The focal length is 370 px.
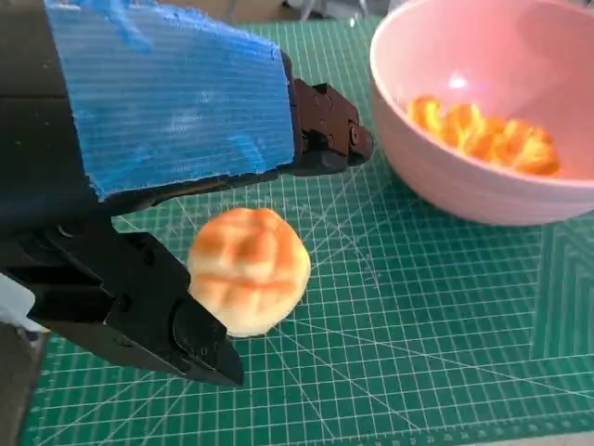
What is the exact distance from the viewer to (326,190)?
0.286 meters

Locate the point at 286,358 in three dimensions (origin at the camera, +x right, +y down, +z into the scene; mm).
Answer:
(-6, 79, 217)

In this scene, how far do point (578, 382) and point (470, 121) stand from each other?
171mm

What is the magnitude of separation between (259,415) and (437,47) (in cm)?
28.8

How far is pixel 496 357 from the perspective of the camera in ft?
0.712

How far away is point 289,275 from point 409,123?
105mm

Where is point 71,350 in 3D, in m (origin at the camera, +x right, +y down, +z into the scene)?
(-0.136, 0.076, 0.218)

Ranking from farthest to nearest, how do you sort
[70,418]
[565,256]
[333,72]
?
[333,72] > [565,256] > [70,418]

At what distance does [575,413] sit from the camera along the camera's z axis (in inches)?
7.89

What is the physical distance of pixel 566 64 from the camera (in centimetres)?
27.2

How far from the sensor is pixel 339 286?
9.54 inches

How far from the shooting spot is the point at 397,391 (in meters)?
0.207

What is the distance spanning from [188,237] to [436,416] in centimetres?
19.2

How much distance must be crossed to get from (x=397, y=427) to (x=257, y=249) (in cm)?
12.4

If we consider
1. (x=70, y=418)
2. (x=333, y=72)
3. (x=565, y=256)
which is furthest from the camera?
(x=333, y=72)

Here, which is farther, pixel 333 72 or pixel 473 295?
pixel 333 72

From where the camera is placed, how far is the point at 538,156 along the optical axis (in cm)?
23.9

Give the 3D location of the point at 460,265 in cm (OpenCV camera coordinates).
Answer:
(11.4, 2.8, 25.1)

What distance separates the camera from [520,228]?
0.268 metres

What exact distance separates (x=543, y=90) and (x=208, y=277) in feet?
0.954

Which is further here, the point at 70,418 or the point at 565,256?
the point at 565,256

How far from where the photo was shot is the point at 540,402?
0.203m

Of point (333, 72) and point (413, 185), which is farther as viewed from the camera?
point (333, 72)
